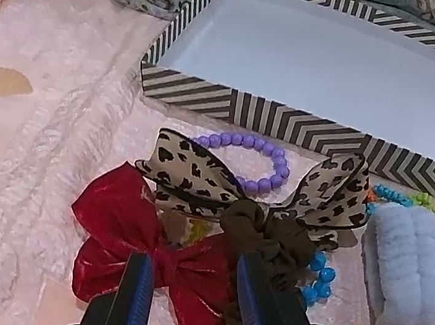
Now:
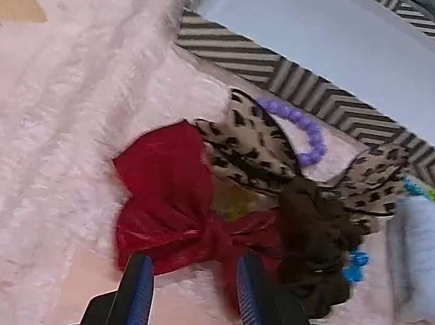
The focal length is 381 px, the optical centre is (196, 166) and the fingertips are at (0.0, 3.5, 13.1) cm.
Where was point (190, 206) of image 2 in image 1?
[139, 238]
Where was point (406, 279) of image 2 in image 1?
[380, 290]
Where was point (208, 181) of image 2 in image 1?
[152, 215]
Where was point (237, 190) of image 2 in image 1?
[184, 219]
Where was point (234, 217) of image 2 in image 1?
[186, 245]
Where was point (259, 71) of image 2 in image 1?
[220, 107]
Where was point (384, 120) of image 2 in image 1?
[348, 132]
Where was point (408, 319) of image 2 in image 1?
out of view
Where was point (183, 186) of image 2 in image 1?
[128, 221]
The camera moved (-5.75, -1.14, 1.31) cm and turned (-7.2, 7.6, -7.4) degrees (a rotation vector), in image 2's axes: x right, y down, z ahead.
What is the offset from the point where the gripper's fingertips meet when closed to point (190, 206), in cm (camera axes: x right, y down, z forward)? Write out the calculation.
Same point in image 1: (139, 238)
Lens distortion: small
Corrected for the turn = (139, 238) rotated by (7.2, -7.6, 7.4) degrees = (81, 179)
Shift in x = 81 - 190 = -109 px
Pixels from centre = 81 - 196 = -115 px
Depth = (focal length · move right - pixels from centre · move ahead) / shift = (381 · (-5.75) - (-115) · 1.31) / (-109) = (-2190.75 - (-150.65)) / (-109) = -2040.1 / (-109) = 18.7 cm
Right of the camera = (x - centre x) · depth / focal length = (190 - 196) · 18.7 / 381 = -0.3 cm
Down from the camera = (y - centre y) · depth / focal length = (206 - 166) · 18.7 / 381 = 2.0 cm
From the fingertips = (right, down, depth) - fingertips = (-0.3, 2.0, 18.7) - (0.0, 3.5, 13.1) = (-0.3, -1.5, 5.6) cm
Would the fingertips close on that exact spot? no
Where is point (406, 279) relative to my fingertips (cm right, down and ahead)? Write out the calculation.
Same point in image 1: (380, 290)
Lens distortion: too large to triangulate
Estimated depth ≈ 19.8 cm
Right of the camera ≈ 12.7 cm
Down from the camera ≈ 6.9 cm
From the fingertips = (right, down, depth) - fingertips = (12.7, 6.9, 19.8) - (0.0, 3.5, 13.1) = (12.7, 3.4, 6.7) cm
Would the fingertips close on that exact spot? no
